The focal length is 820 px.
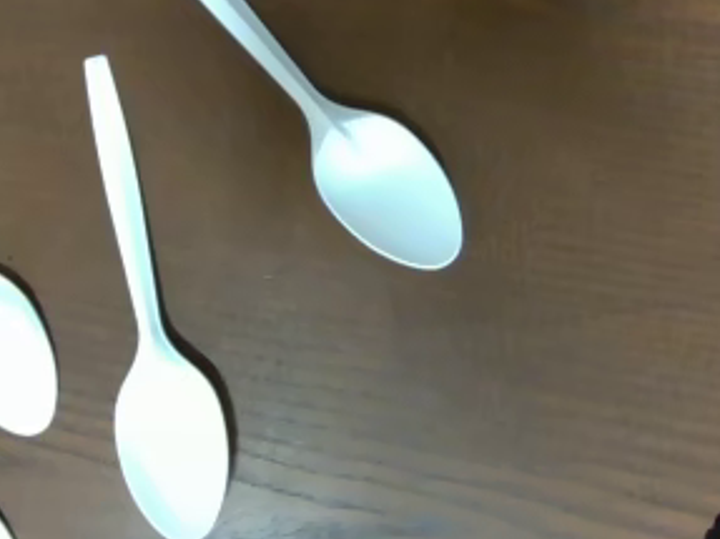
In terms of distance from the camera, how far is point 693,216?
282mm

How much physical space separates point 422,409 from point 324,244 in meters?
0.065

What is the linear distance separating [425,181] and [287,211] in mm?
48

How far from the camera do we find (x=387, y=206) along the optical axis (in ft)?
0.897

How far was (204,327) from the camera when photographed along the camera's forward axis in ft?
0.913

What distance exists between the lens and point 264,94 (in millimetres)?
280

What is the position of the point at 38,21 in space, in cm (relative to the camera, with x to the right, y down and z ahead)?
(-11.3, -8.7, 27.9)

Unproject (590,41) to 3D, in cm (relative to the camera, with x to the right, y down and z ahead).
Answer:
(7.8, -7.8, 28.2)

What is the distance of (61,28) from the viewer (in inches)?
10.98

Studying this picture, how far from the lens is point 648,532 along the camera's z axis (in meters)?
0.280

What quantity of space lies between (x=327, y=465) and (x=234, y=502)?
35 mm

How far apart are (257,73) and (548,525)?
0.601 ft

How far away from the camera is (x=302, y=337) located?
27.9 centimetres

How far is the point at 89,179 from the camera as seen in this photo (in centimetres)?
27.8

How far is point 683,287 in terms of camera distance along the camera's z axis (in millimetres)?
282

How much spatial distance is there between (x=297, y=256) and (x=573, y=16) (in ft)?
0.409

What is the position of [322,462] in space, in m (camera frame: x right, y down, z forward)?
(-0.013, 0.066, 0.279)

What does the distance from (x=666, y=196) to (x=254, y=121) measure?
0.142 m
